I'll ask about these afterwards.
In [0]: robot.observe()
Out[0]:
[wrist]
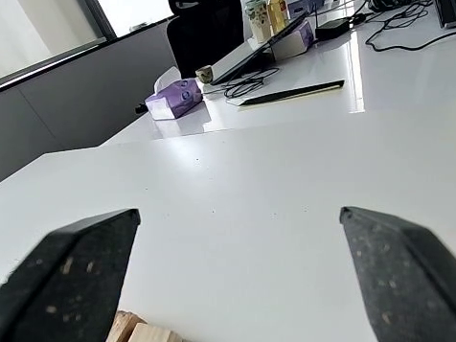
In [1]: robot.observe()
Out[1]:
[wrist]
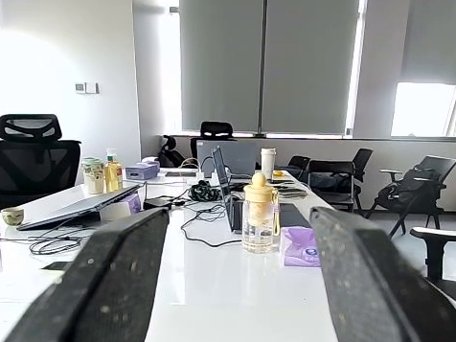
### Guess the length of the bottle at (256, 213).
191 millimetres end to end.

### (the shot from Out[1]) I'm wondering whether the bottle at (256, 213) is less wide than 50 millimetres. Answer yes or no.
no

